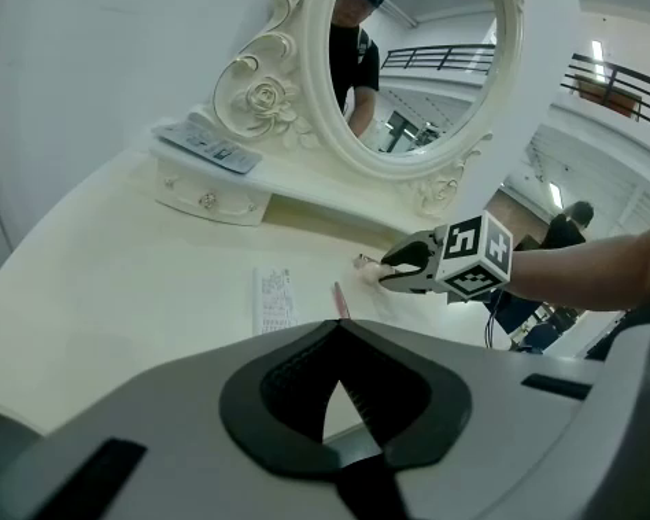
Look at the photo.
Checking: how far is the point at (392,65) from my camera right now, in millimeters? 4031 millimeters
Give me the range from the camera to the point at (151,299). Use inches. 7.0 inches
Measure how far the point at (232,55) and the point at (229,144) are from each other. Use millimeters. 149 millimeters
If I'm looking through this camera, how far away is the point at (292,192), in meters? 0.301 meters
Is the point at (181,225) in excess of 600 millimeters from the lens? no
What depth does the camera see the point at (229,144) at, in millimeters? 290 millimeters
